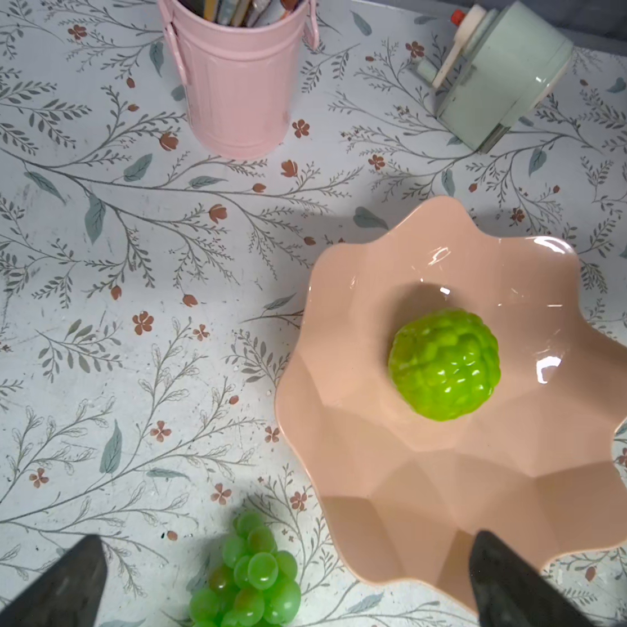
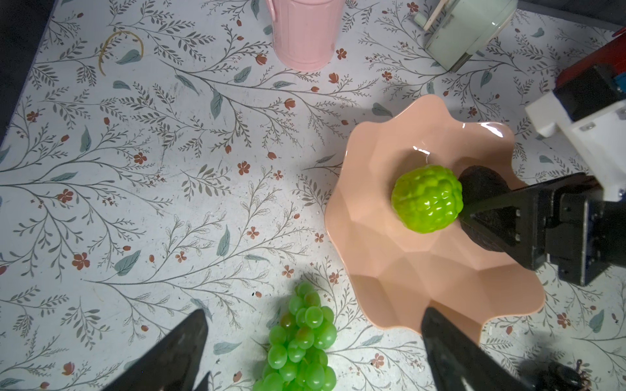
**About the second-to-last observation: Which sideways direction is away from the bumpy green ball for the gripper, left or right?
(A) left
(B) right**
(A)

